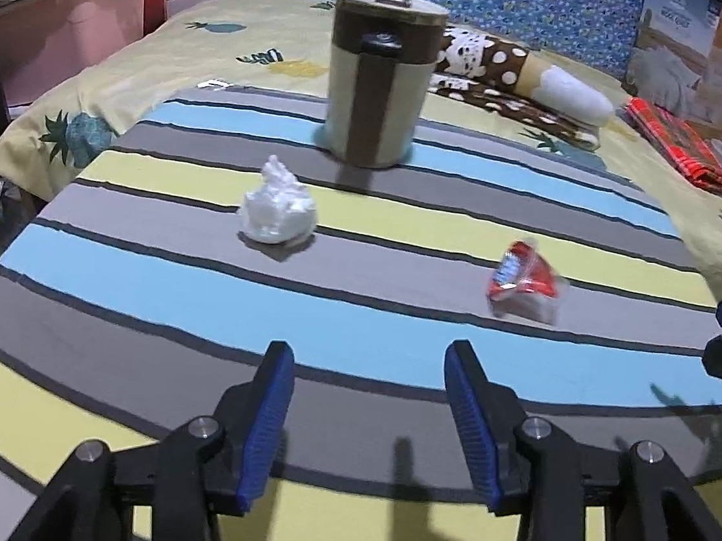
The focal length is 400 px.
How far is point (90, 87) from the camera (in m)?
0.500
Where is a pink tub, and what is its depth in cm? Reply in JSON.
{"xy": [67, 16], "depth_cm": 60.4}
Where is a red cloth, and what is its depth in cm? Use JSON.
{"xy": [685, 145], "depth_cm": 74.1}
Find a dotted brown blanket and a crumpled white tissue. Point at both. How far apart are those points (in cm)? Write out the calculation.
Dotted brown blanket: at (508, 74), depth ≈ 64.8 cm
Crumpled white tissue: at (278, 209), depth ≈ 21.9 cm
Difference in the image plane ≈ 42.3 cm
Depth difference = 64.8 - 21.9 = 42.9 cm
Distance = √(difference in the image plane² + depth difference²) = √(42.3² + 42.9²) = 60.2 cm
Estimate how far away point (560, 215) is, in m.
0.325
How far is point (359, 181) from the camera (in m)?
0.307
